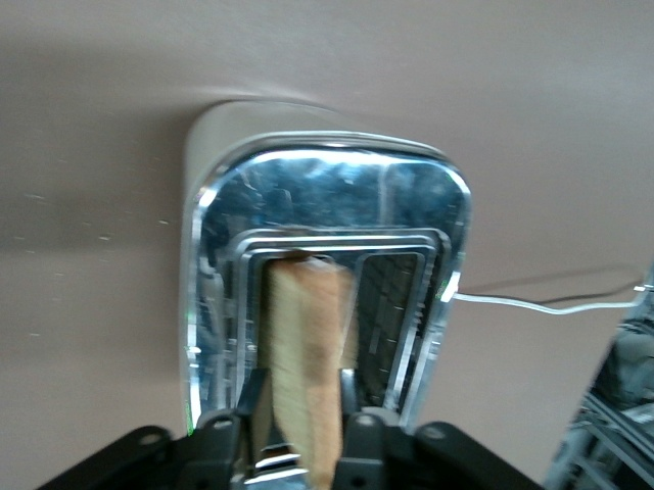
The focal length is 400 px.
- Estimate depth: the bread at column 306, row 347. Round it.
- 7 inches
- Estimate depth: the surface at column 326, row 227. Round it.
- 7 inches
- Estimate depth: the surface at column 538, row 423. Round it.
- 27 inches
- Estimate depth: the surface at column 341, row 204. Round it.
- 7 inches
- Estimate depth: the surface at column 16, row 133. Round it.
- 11 inches
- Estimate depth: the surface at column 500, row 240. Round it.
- 18 inches
